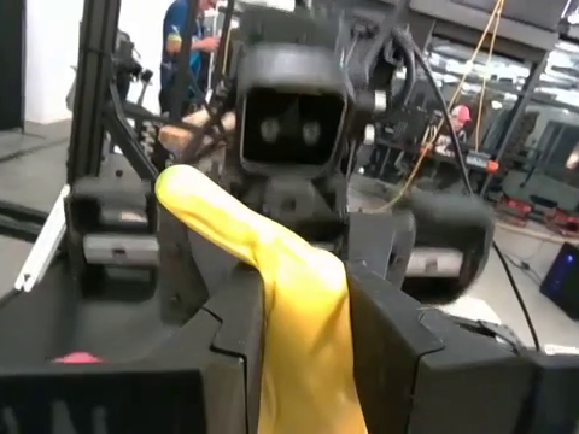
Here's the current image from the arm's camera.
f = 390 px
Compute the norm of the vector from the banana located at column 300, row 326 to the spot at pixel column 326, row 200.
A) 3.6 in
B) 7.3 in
A
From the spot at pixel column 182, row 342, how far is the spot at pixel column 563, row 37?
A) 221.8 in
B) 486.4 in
A
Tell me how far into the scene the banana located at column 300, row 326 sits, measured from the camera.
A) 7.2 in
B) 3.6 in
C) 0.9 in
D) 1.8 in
B
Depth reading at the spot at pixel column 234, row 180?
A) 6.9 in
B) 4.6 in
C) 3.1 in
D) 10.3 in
A
